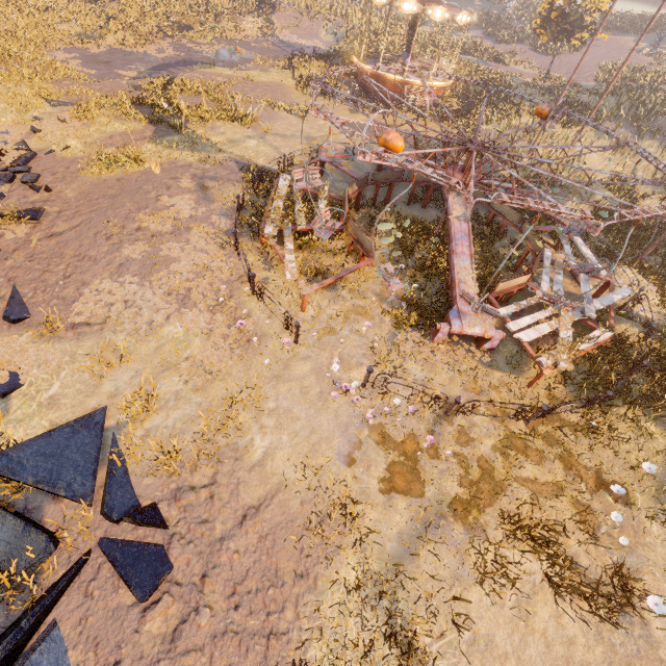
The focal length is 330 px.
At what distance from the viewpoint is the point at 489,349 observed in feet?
29.9

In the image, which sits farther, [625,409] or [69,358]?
[625,409]

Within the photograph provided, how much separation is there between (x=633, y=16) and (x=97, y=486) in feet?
243

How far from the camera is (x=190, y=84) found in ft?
63.8

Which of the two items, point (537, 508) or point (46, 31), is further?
point (46, 31)

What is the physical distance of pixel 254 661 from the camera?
4.83 m

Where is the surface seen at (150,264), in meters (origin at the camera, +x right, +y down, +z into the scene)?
(-5.08, -1.89, 9.26)

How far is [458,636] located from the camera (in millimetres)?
5109

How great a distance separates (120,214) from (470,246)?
10.8m

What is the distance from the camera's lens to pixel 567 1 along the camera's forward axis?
2664 centimetres

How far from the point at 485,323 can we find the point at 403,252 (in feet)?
12.7

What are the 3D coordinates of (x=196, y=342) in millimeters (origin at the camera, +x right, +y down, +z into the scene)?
(-3217, 232, 7828)

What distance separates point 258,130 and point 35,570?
59.0 feet

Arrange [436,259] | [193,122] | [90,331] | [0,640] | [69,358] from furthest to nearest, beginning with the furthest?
1. [193,122]
2. [436,259]
3. [90,331]
4. [69,358]
5. [0,640]

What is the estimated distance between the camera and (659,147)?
22.5m

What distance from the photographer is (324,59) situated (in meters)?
25.0

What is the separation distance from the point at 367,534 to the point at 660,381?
29.8 feet

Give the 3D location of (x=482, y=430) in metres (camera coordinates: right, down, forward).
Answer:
(3.37, 2.19, 7.51)

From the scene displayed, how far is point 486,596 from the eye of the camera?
5.52 metres

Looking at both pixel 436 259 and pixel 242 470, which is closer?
pixel 242 470

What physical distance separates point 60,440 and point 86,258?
5.67 metres

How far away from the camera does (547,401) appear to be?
8375 millimetres

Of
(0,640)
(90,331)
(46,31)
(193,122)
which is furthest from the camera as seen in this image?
(46,31)
